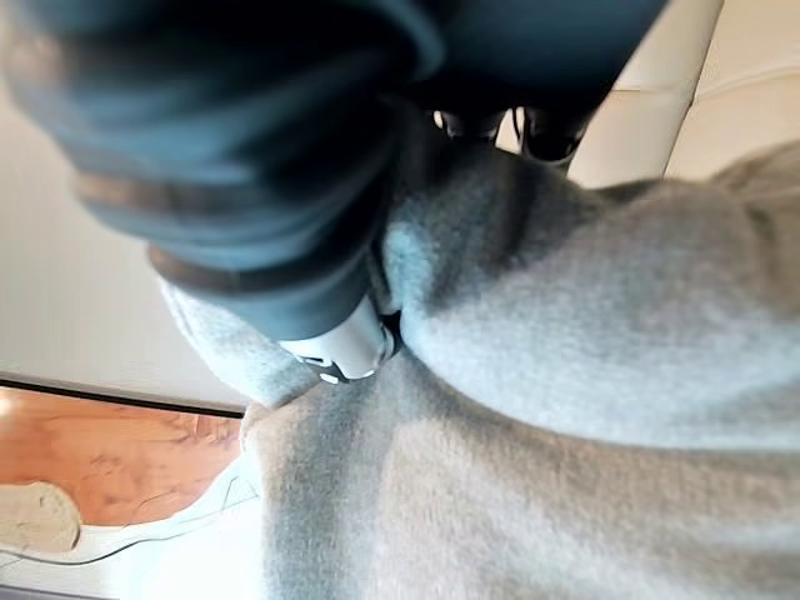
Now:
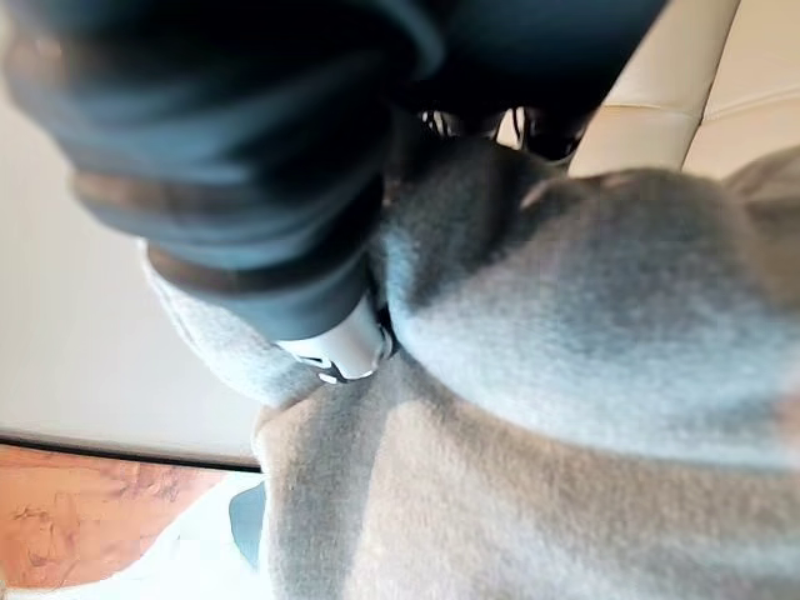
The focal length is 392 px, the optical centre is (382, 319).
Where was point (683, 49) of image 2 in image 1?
[674, 39]
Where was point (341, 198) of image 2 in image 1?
on the gripper
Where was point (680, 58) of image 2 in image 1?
[672, 46]
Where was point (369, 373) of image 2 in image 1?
moved
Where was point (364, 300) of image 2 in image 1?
on the gripper
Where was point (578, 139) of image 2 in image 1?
on the gripper
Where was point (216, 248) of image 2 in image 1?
on the gripper
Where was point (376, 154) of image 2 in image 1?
on the gripper
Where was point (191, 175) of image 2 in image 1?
on the gripper
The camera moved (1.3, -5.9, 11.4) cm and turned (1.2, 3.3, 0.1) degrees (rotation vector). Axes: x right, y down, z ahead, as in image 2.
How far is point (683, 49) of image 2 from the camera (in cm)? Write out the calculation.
In image 1: (674, 39)
Lens distortion: small
Without the rotation = (674, 39) rotated by (-1.2, -3.3, -0.1) degrees = (636, 61)
Disparity in x = 636 − 683 = -47 px
Pixels from centre = 636 − 382 = 254 px
Depth = (focal length × move right − pixels from centre × move ahead) / disparity = (392 × 1.3 − 254 × 11.4) / (-47) = (509.6 − 2895.6) / (-47) = -2386 / (-47) = 50.8 cm
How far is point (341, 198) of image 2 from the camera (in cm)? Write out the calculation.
In image 1: it moves with the camera, so can't triangulate
Depth ≈ 7.2 cm
